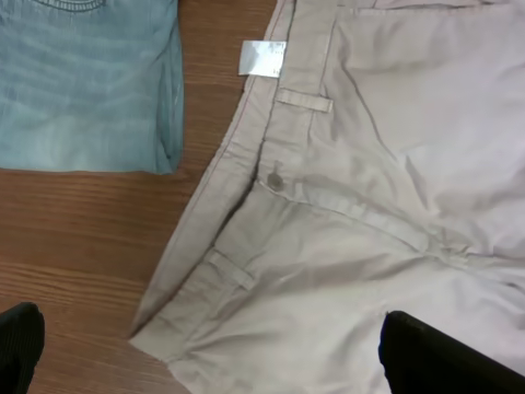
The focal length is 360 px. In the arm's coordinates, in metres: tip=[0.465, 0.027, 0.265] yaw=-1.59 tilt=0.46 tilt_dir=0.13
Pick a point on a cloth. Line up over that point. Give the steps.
Cloth: at (71, 61)
Spot straight below the gripper: (233, 231)
Error right in the image ≈ -0.161 m
Error up in the image ≈ 0.167 m
Image right, in the arm's axes = (cos(yaw), sin(yaw)) = (cos(-1.59), sin(-1.59)) = (-0.019, -1.000)
Image up, in the arm's axes = (-sin(yaw), cos(yaw)) = (1.000, -0.019)
Move = error right × image right + error up × image up = -0.161 × (-0.019, -1.000) + 0.167 × (1.000, -0.019) = (0.170, 0.158) m
New position = tip + move = (0.465, 0.027) + (0.170, 0.158) = (0.635, 0.185) m
Distance to move = √(0.170² + 0.158²) = 0.232 m
Already lined up (within 0.02 m)? 0.232 ≥ 0.02, so no
